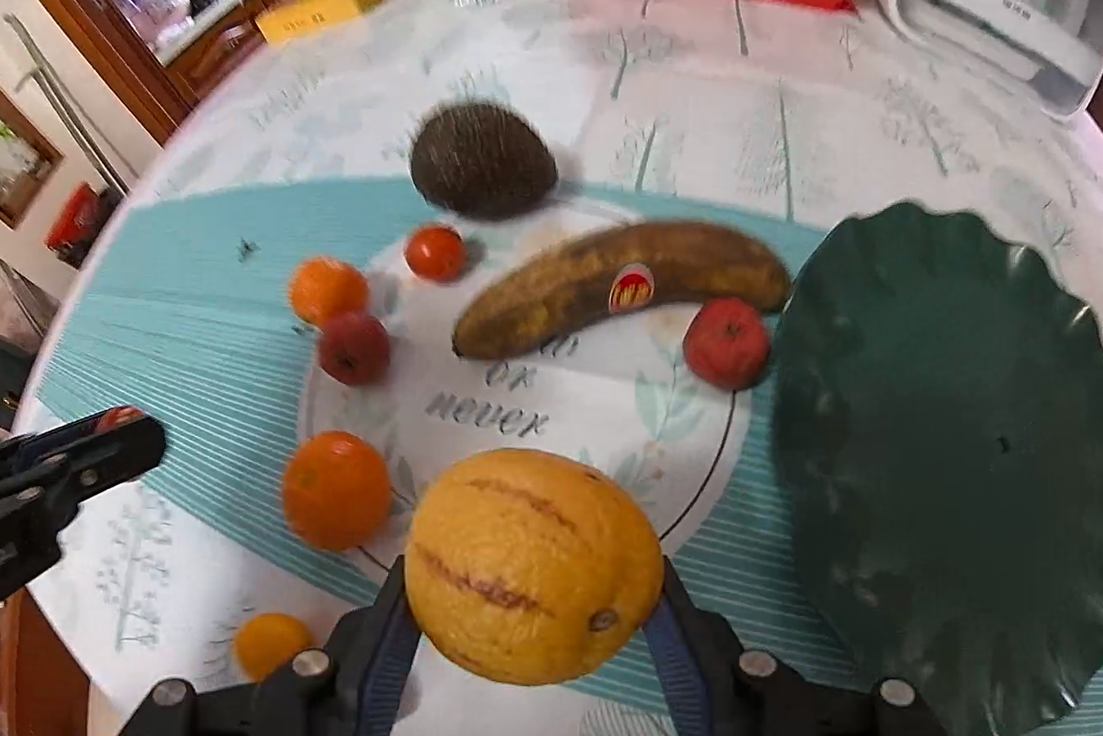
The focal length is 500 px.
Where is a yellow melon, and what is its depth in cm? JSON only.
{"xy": [534, 564], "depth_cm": 8.1}
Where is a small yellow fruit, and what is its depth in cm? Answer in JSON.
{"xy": [274, 644], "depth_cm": 16.3}
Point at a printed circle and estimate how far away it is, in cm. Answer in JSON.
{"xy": [612, 396], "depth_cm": 19.7}
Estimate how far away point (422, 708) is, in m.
0.17
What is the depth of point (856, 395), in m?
0.17
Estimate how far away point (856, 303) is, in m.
0.17
